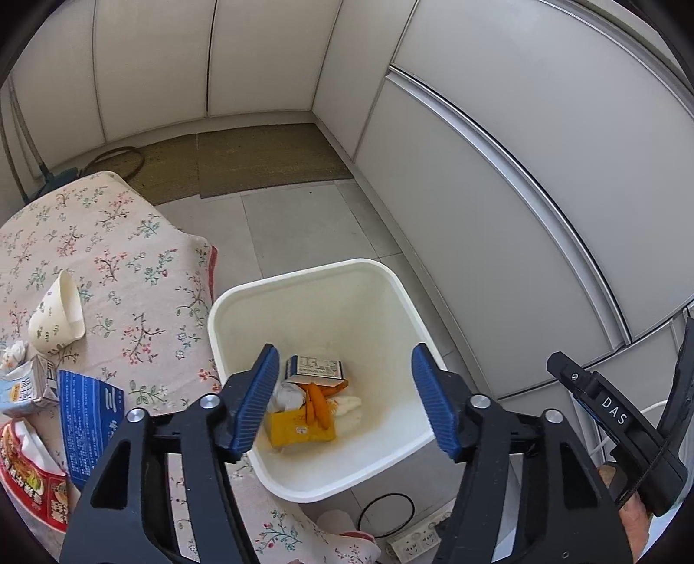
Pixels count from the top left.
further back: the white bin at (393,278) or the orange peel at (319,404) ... the orange peel
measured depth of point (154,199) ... 591mm
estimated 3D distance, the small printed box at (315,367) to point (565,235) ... 465mm
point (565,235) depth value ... 286mm
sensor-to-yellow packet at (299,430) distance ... 375mm
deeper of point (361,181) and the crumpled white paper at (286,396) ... point (361,181)
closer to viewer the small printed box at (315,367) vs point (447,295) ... the small printed box at (315,367)
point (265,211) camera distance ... 672mm
